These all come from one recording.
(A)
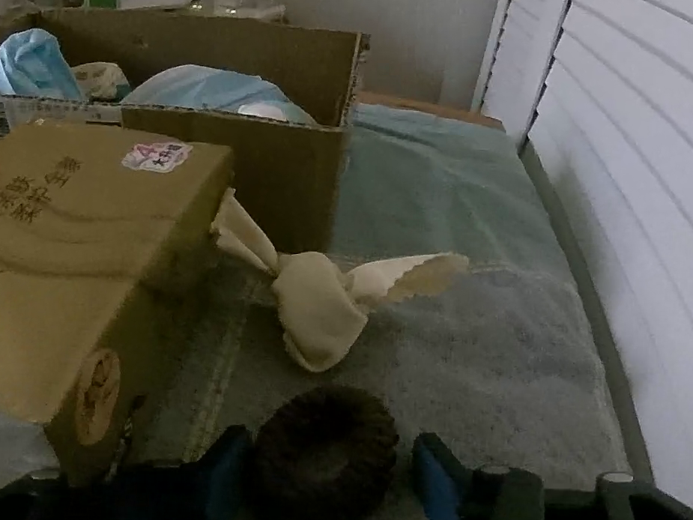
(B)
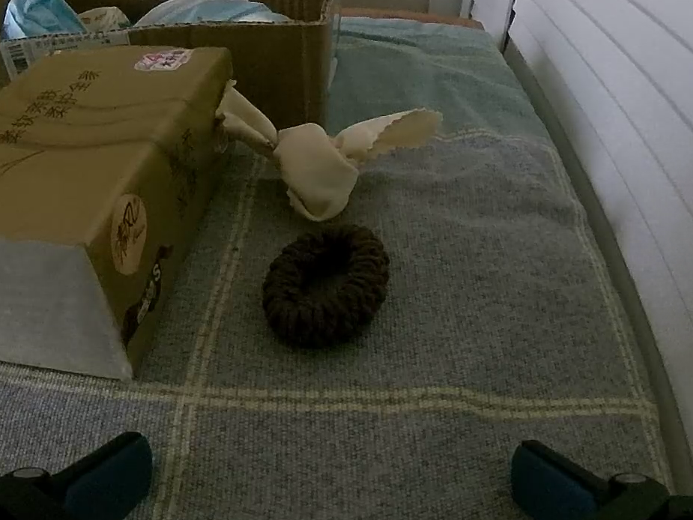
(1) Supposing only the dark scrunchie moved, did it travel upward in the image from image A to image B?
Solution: Yes.
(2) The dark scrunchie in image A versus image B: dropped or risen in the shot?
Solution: Dropped.
